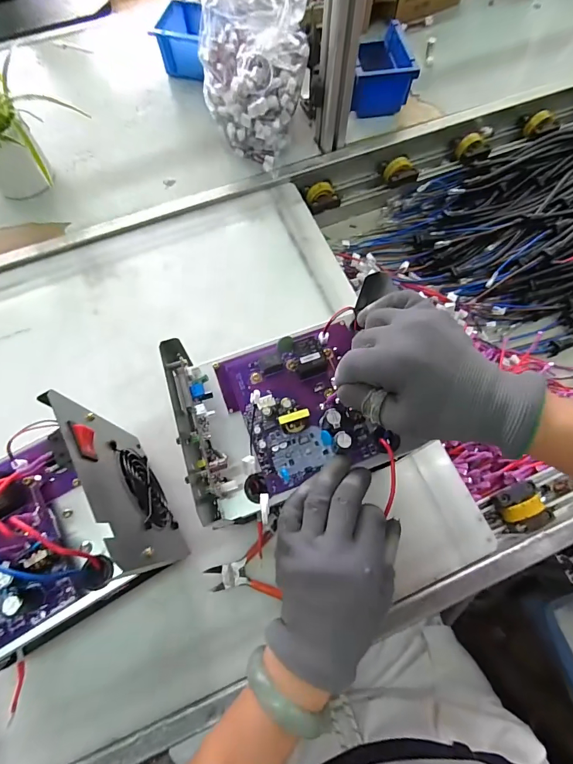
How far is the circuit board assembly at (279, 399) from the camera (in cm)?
33.2
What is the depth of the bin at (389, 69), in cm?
65.5
